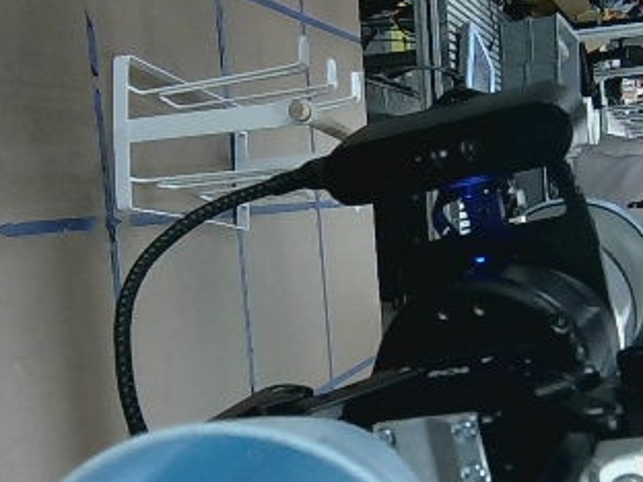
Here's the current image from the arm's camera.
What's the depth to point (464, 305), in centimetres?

approx. 28.4 centimetres

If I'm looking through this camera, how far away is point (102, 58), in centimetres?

approx. 81.8 centimetres

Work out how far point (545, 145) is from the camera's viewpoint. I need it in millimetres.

approx. 290 millimetres

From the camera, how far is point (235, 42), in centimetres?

approx. 105.4 centimetres

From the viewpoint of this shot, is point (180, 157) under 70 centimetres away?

no

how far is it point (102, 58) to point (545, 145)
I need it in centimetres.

approx. 59.7 centimetres

